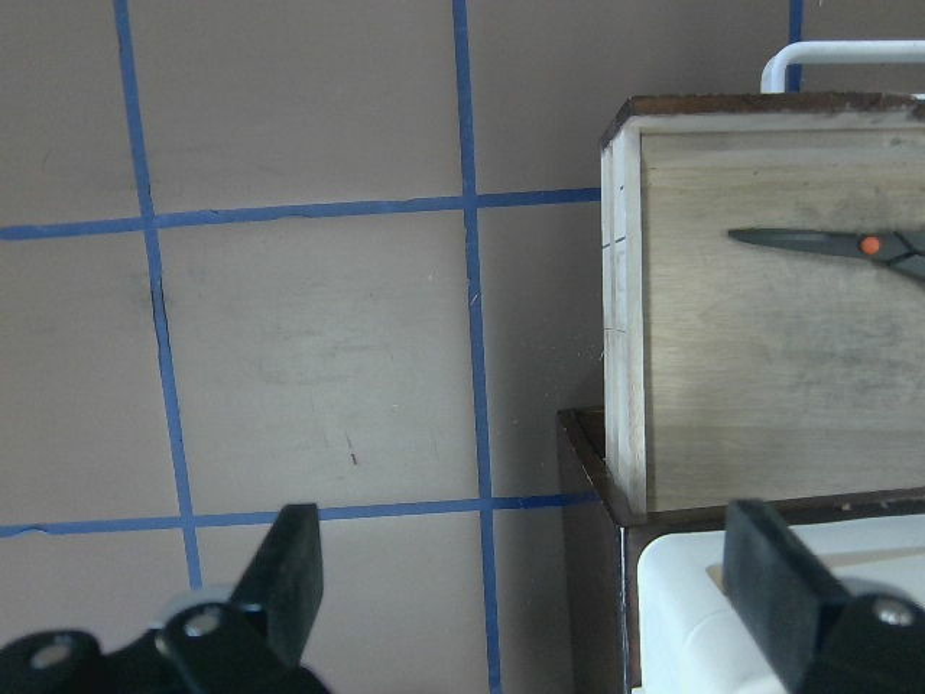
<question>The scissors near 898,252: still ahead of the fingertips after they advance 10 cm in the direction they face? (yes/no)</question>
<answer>Yes.</answer>
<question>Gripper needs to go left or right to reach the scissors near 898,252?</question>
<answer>Right.</answer>
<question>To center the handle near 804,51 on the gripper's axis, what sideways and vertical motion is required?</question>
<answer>Right: 0.155 m; up: 0.148 m.</answer>
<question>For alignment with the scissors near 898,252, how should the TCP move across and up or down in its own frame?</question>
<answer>Right: 0.227 m; up: 0.043 m.</answer>
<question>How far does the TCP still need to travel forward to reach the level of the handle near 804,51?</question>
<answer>0.229 m.</answer>
